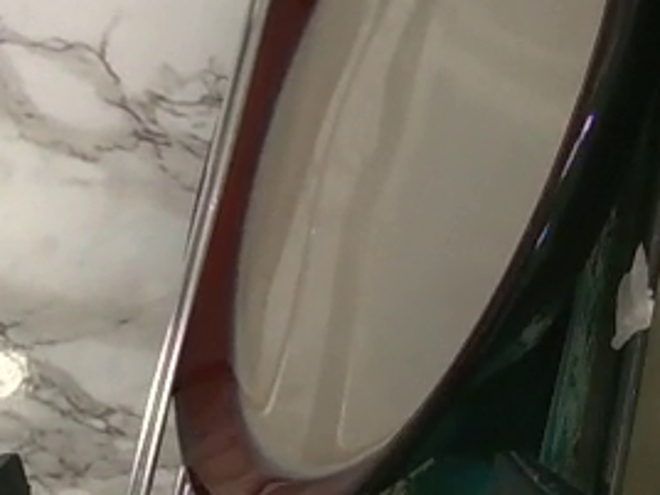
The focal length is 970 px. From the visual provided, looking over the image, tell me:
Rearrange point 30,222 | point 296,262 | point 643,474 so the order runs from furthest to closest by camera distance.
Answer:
point 30,222, point 296,262, point 643,474

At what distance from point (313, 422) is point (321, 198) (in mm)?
65

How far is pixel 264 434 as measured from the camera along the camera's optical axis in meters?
0.250

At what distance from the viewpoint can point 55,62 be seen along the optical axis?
14.67 inches

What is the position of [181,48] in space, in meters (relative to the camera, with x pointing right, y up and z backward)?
(-0.058, 0.076, -0.381)

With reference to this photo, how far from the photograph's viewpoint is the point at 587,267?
162 millimetres

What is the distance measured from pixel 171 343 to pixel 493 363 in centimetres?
22.1

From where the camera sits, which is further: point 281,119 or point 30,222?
point 30,222

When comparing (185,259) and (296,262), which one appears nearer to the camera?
(296,262)

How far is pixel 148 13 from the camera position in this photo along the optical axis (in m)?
0.381

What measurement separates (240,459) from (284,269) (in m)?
0.055

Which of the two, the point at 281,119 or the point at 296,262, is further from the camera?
the point at 281,119

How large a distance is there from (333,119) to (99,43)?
0.467ft

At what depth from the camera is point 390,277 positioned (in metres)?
0.225

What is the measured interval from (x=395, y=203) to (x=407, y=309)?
3.0 cm

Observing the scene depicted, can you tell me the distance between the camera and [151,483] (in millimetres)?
354

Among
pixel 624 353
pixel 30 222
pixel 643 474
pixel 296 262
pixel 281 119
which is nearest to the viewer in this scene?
pixel 624 353

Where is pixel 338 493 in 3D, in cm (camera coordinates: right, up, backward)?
(0.2, -4.6, -17.7)

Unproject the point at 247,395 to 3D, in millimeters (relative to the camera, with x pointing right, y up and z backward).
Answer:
(-23, -41, -265)

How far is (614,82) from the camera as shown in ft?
0.491

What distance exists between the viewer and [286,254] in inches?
10.74

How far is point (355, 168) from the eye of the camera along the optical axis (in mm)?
254

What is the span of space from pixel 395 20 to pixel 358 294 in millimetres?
73
